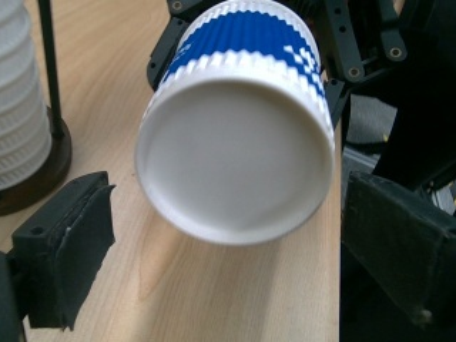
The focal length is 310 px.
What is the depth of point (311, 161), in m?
0.08
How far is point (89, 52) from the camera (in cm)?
32.4
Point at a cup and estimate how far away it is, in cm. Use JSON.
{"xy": [234, 150], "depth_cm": 8.3}
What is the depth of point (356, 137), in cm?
142.5
